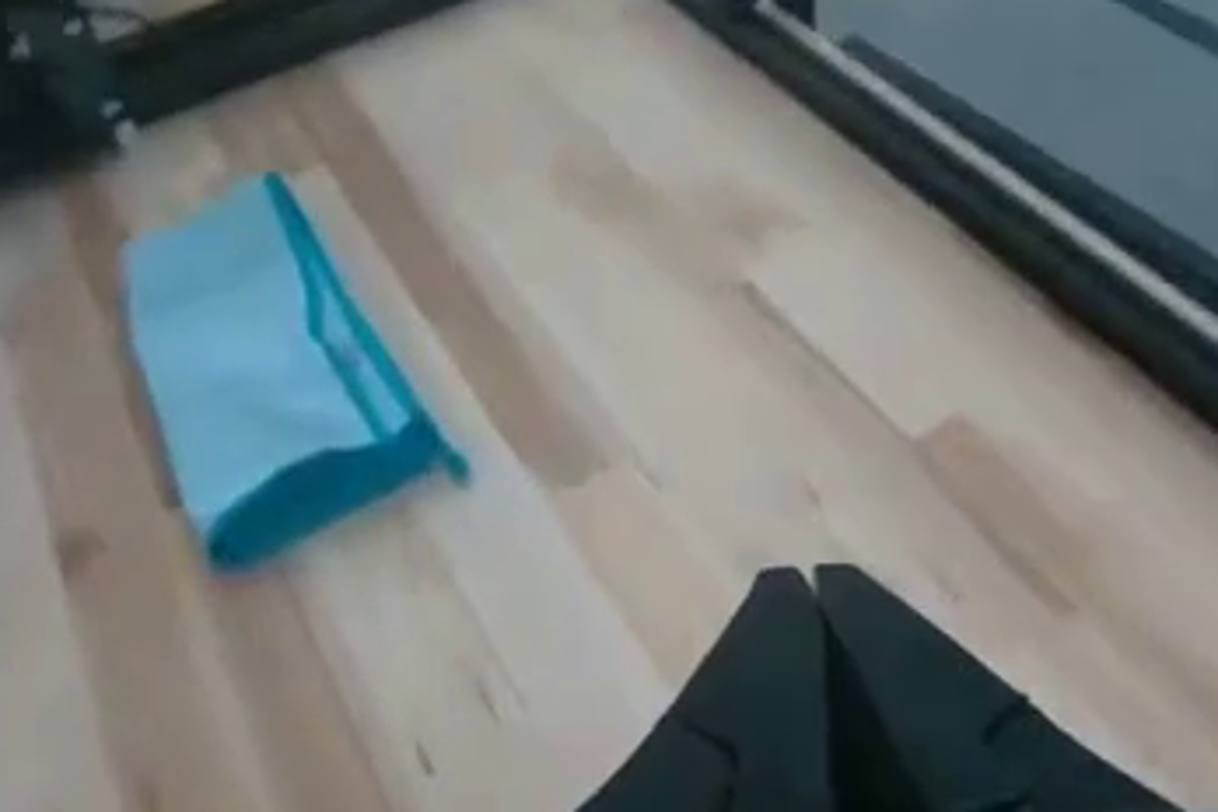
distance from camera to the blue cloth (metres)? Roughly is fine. Measured from the camera, the blue cloth is 0.46 metres away.
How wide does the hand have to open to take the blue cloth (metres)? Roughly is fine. The breadth of the blue cloth is about 0.09 metres.
